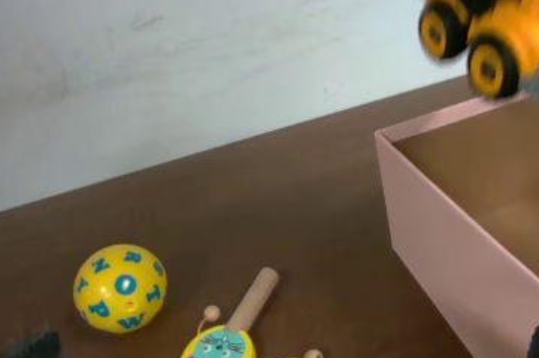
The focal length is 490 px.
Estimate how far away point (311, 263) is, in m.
0.388
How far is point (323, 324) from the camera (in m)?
0.329
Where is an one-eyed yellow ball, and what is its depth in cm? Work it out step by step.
Position in the image: (123, 276)
Edges: (87, 321), (152, 256)
Apparent size = √((152 - 87)² + (321 - 256)²) = 92 px
Real size ≈ 6.1 cm
Depth = focal length · real size / apparent size = 490 · 6.1 / 92 = 32.5 cm
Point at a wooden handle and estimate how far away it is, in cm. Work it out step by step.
Position in the image: (256, 299)
Edges: (234, 332), (272, 269)
Apparent size = √((272 - 234)² + (332 - 269)²) = 74 px
Real size ≈ 5.5 cm
Depth = focal length · real size / apparent size = 490 · 5.5 / 74 = 36.4 cm
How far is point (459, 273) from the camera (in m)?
0.261
